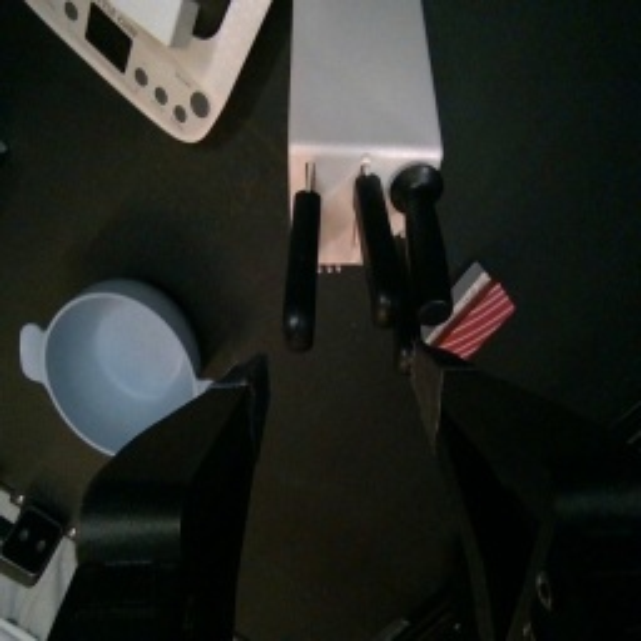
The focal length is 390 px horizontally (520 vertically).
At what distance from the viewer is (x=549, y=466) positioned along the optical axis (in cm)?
7.3

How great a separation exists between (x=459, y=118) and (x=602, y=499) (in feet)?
0.936

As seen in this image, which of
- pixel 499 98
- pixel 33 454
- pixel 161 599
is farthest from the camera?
pixel 33 454

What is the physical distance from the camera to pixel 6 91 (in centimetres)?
30.3

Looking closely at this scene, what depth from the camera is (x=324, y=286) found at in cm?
35.6

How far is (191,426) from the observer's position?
0.302ft

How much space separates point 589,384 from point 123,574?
1.449 ft

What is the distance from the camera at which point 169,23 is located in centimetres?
24.2

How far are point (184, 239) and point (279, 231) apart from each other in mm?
83

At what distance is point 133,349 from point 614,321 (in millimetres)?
456

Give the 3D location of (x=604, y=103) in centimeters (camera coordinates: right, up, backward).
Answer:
(22.2, 12.7, -30.6)

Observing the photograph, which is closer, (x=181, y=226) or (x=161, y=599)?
(x=161, y=599)

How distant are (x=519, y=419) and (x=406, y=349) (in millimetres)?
56

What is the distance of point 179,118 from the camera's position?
0.296 meters

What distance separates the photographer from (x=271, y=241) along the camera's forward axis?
343mm

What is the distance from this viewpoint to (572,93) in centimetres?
30.4

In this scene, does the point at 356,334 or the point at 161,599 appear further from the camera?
the point at 356,334

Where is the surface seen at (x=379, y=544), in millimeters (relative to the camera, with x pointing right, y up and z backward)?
(66, -199, -463)

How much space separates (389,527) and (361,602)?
10.3cm

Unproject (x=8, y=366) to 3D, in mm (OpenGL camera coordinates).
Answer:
(-311, -35, -385)

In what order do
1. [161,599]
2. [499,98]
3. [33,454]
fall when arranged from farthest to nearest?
1. [33,454]
2. [499,98]
3. [161,599]

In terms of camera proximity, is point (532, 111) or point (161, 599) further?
point (532, 111)

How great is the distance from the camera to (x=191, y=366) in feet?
1.054
